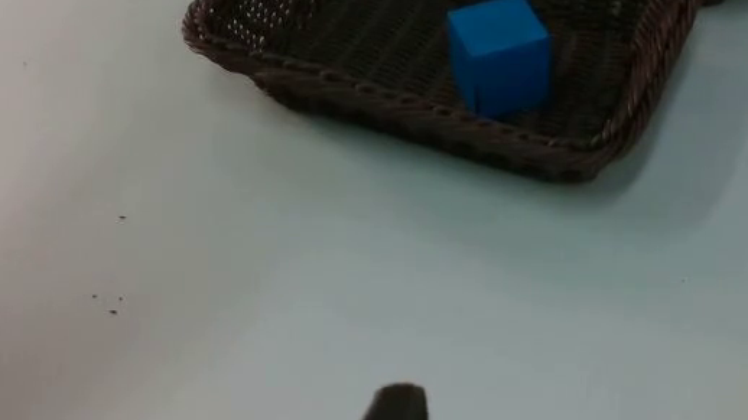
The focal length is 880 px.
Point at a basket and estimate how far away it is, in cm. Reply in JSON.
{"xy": [328, 12], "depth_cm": 62.5}
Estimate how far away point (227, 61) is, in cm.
52.4
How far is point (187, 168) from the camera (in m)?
0.551
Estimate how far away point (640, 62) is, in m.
0.548
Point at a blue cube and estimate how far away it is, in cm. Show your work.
Location: (498, 41)
Endpoints: (488, 2), (515, 110)
Size in pixels = sqrt((515 - 488)**2 + (110 - 2)**2) = 111 px
True size ~ 6.7 cm
Distance = focal length * true size / size in pixels = 880 * 6.7 / 111 = 53.1 cm
